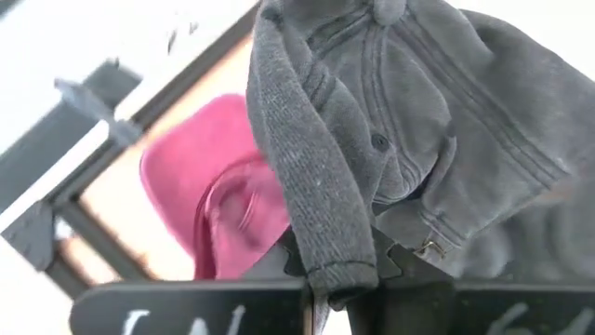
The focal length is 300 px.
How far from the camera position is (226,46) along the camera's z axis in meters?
0.339

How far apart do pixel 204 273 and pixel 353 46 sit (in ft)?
0.769

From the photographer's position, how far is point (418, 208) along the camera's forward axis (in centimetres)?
18.0

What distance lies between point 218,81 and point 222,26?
60mm

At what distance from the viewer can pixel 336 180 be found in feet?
0.256

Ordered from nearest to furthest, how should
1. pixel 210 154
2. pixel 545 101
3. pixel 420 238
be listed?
pixel 545 101, pixel 420 238, pixel 210 154

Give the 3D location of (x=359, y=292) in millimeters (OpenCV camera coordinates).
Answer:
(13, 27, 66)

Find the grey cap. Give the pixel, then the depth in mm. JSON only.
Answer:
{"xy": [337, 251], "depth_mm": 67}

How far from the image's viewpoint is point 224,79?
345mm

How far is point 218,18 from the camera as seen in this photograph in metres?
0.338

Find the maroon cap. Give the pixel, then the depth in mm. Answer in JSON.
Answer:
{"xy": [223, 194], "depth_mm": 329}

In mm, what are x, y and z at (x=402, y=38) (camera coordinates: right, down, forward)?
(53, -68, 156)

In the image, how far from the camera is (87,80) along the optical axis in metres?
0.340

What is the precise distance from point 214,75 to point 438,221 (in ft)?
0.923

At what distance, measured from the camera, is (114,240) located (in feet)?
1.129

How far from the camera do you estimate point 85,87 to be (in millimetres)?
306

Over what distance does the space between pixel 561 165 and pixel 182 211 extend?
0.299 metres

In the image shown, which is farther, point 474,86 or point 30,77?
point 30,77

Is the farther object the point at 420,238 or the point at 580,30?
the point at 580,30
